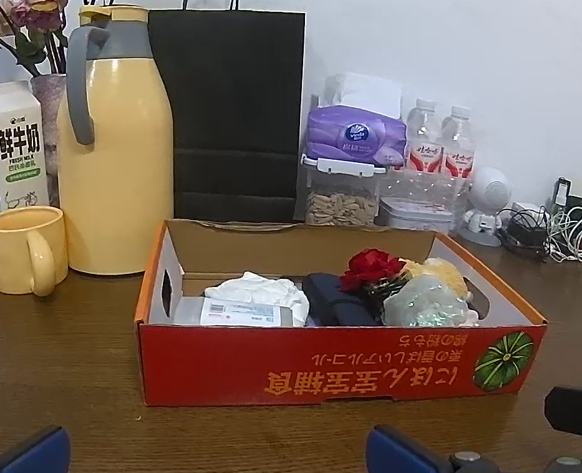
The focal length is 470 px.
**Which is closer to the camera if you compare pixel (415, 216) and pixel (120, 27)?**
pixel (120, 27)

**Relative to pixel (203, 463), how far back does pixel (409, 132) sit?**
approximately 49.6 cm

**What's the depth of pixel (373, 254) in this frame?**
approximately 41.1 cm

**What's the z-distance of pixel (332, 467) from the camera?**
approximately 27.4 cm

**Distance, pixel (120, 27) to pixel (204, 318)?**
approximately 34.5 cm

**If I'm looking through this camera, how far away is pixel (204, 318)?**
approximately 31.1 cm

